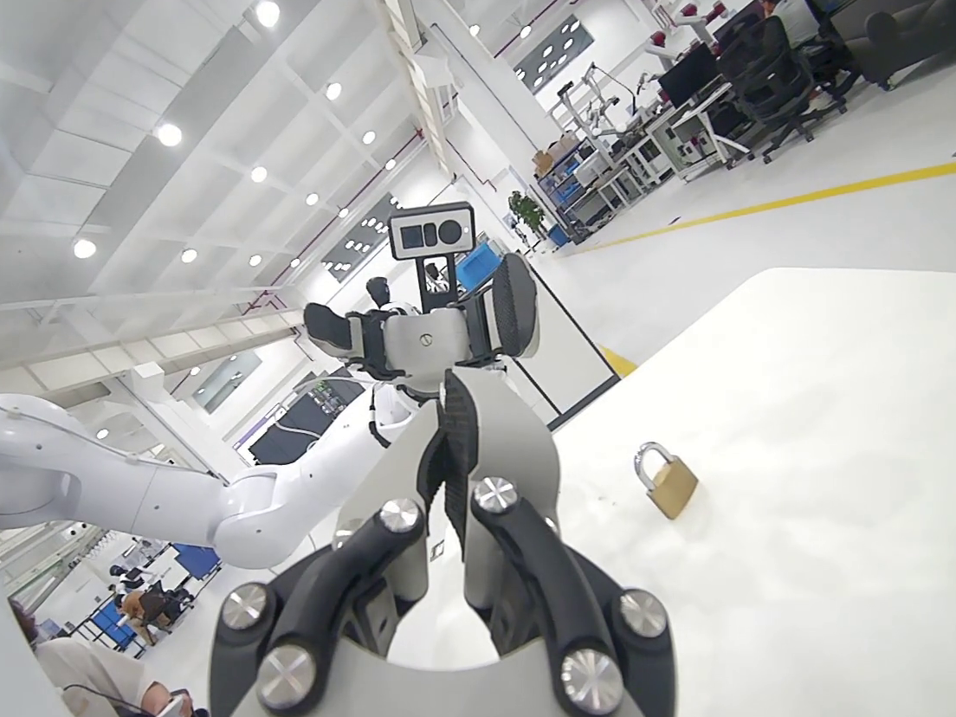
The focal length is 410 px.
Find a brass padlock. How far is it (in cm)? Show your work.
Position in the image: (673, 485)
Opposite edges: (647, 493), (680, 460)
Span in pixels = √((680 − 647)² + (493 − 460)²) = 47 px
Real span ≈ 4.1 cm
Depth = focal length × real span / span in pixels = 410 × 4.1 / 47 = 35.8 cm
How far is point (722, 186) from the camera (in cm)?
377.1
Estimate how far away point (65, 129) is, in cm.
266.3
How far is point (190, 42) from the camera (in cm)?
291.2
